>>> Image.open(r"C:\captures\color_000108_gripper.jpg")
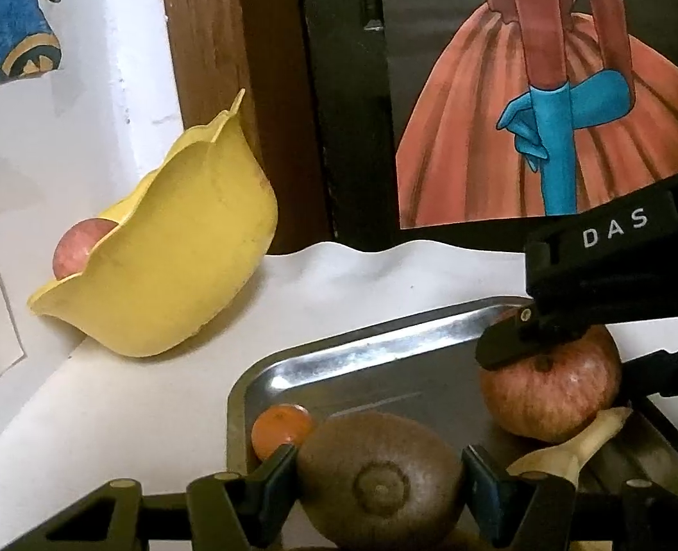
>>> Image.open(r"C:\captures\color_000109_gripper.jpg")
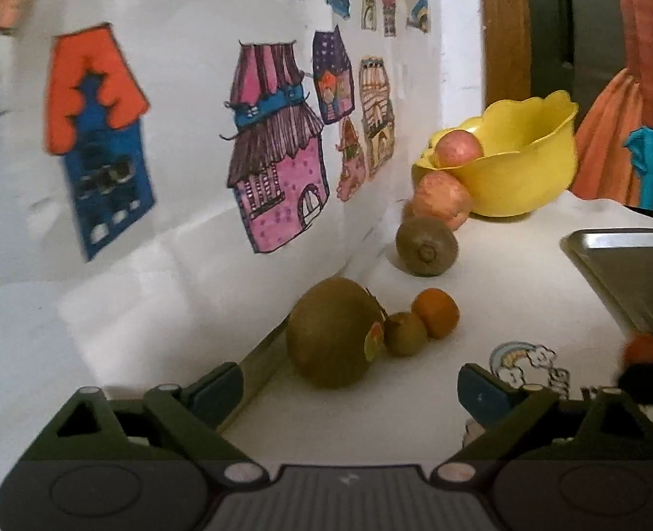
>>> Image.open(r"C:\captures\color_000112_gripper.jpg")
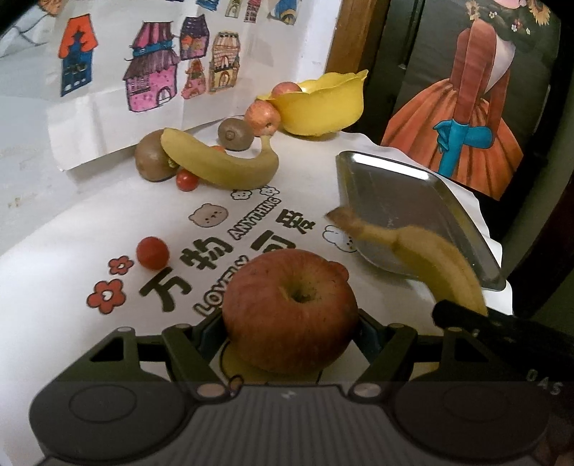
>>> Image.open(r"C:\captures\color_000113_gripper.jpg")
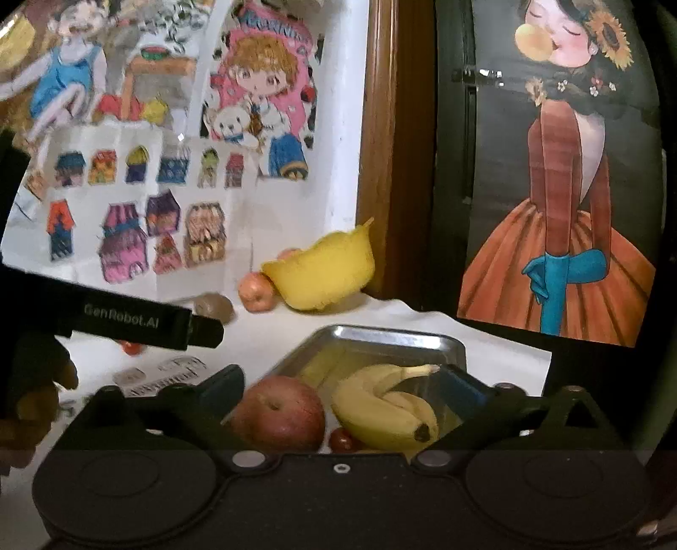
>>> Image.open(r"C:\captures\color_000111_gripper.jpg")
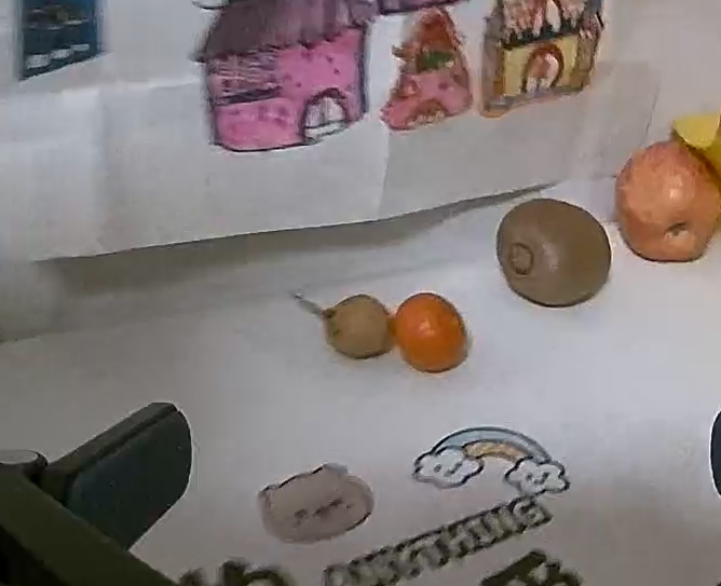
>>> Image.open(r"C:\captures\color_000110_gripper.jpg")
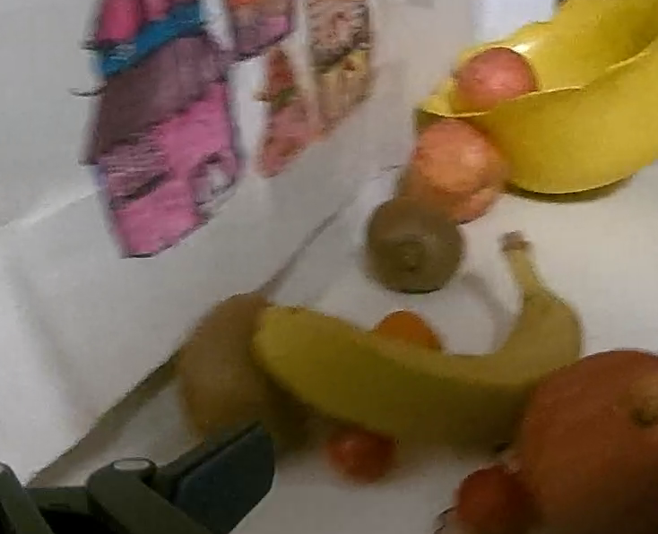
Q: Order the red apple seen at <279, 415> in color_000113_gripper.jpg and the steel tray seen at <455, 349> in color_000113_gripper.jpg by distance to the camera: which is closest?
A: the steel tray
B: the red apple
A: B: the red apple
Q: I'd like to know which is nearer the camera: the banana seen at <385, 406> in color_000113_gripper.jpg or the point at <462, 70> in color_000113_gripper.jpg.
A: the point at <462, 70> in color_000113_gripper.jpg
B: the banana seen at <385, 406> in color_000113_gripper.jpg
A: B: the banana seen at <385, 406> in color_000113_gripper.jpg
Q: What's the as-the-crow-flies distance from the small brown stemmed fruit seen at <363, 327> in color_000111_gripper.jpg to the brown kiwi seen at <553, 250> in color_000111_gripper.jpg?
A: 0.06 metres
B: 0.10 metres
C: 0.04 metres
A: B: 0.10 metres
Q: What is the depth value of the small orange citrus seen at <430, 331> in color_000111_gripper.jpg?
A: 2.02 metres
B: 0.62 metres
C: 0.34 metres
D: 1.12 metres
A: C: 0.34 metres
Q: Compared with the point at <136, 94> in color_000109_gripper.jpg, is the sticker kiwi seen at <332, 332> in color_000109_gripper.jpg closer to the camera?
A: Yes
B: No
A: B: No
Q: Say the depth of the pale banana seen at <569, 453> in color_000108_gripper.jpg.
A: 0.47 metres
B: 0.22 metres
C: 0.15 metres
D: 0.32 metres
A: C: 0.15 metres
